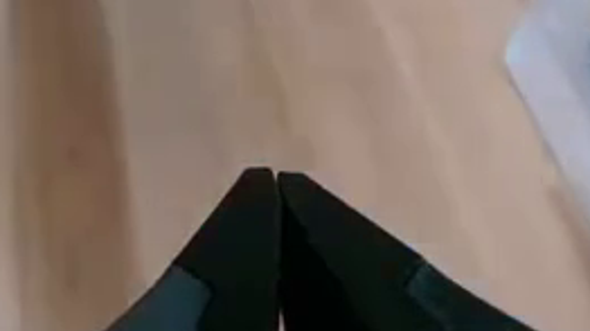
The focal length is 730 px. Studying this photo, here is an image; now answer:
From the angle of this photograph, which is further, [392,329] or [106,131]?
[106,131]

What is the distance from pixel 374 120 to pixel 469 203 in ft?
0.17

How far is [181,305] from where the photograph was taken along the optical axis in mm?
66

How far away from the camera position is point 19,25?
306 mm

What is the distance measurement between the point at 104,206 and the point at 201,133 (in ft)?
0.17

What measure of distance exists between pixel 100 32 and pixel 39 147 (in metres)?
0.07

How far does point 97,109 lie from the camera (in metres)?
0.29

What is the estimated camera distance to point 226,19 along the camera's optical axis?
340 mm

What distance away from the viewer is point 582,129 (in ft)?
1.10

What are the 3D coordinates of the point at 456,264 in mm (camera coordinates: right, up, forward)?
(62, -38, 302)

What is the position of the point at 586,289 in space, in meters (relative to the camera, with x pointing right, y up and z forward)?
(0.115, -0.048, 0.312)

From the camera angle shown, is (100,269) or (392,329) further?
(100,269)

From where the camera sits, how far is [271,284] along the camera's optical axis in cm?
7.2

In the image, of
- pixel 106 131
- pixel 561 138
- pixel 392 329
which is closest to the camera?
pixel 392 329

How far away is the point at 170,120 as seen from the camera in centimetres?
30.2

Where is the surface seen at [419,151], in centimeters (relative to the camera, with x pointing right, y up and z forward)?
(5.3, 0.7, 32.7)

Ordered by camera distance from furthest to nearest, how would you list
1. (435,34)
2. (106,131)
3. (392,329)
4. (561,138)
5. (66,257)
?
(435,34) > (561,138) > (106,131) > (66,257) > (392,329)

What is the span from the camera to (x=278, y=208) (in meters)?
0.09

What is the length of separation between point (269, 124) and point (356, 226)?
22.9 centimetres

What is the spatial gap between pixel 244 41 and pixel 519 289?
155 millimetres

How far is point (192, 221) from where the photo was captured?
0.28 meters

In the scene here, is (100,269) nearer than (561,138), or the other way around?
(100,269)

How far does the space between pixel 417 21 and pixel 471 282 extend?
0.452 feet
